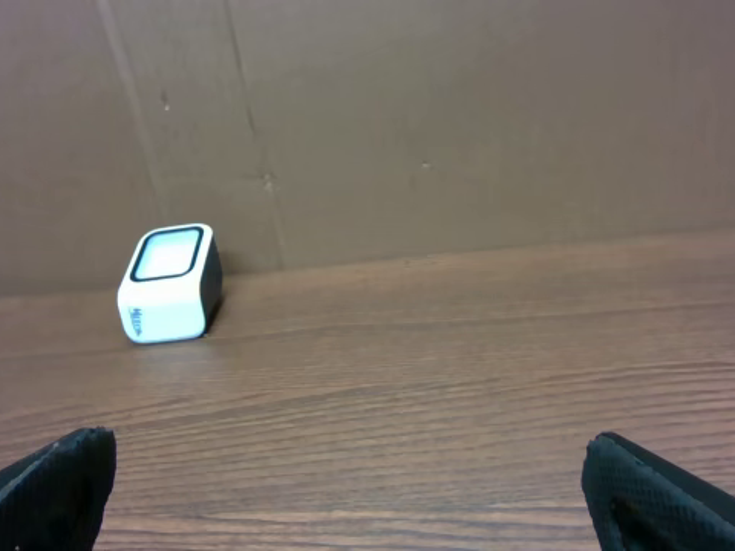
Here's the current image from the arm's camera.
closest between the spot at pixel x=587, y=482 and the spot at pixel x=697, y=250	The spot at pixel x=587, y=482.
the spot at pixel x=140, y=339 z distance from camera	20.2 in.
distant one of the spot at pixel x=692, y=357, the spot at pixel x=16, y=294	The spot at pixel x=16, y=294.
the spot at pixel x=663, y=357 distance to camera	15.7 in.
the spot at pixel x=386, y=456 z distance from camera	13.3 in.
